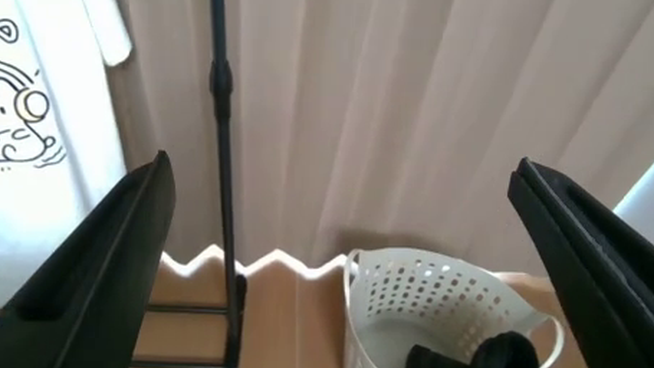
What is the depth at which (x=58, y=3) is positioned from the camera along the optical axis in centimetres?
74.3

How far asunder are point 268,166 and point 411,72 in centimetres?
40.6

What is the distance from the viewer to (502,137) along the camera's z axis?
1127 mm

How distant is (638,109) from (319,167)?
0.744 metres

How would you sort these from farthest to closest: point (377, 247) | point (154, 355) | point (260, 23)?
point (377, 247)
point (154, 355)
point (260, 23)

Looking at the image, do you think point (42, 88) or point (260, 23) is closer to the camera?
point (42, 88)

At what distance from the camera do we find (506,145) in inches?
45.18

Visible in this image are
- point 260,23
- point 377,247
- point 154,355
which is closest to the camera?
point 260,23

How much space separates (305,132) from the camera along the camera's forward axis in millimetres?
1119

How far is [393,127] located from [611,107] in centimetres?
49.1

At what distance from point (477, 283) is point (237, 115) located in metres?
0.705

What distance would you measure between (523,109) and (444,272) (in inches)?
17.01

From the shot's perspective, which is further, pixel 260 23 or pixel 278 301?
pixel 278 301

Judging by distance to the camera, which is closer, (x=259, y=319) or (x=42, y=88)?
(x=42, y=88)

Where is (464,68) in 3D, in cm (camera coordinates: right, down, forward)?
(28.3, -23.7, 98.0)

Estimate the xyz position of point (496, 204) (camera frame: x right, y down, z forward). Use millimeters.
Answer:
(467, 58, 1310)

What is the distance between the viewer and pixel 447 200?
1285 mm

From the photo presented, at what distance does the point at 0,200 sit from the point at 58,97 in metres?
0.206

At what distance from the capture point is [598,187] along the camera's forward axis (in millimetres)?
1276

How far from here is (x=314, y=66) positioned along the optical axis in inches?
38.82

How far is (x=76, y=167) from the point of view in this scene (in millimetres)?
879

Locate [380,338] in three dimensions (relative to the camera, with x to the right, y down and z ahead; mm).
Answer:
(149, 432, 1310)

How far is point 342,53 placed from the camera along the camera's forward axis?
946mm
